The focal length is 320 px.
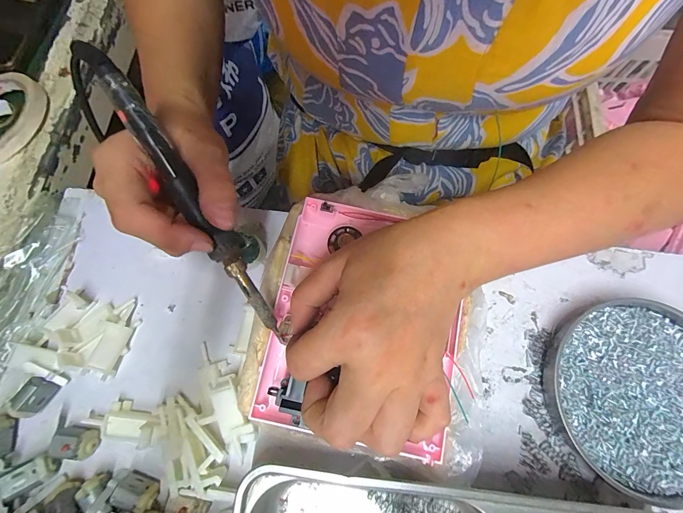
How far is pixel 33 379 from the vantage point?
9.63 inches

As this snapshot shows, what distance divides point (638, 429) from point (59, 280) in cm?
47.8

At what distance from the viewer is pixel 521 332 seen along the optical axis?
0.871ft

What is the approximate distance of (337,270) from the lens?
7.55 inches

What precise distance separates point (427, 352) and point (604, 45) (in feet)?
0.612

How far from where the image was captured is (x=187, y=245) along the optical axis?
17.8 cm

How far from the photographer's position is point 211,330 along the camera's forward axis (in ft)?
0.876

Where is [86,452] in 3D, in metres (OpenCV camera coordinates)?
(-0.186, 0.143, 0.235)

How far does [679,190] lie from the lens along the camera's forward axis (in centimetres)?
19.6

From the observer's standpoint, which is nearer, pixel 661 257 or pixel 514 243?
pixel 514 243

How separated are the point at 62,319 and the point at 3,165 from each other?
15.4 cm

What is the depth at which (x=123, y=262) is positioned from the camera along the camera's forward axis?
11.19 inches

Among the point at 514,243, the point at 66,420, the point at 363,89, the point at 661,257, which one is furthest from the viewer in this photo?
the point at 661,257

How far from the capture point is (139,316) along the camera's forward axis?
27.0 cm

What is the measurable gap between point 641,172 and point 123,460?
0.407m

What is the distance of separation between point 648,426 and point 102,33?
0.609 meters

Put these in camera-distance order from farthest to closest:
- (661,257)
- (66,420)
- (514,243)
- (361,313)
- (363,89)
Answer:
1. (661,257)
2. (66,420)
3. (363,89)
4. (514,243)
5. (361,313)

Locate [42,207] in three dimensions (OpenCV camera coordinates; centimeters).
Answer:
(-26.0, -4.3, 28.1)

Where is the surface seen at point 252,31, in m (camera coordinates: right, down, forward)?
(-0.145, -0.366, 0.525)

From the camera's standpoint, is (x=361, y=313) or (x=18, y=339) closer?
(x=361, y=313)

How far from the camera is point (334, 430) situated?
0.155 metres

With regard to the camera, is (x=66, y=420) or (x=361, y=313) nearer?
(x=361, y=313)

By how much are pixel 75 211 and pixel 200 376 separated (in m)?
0.190
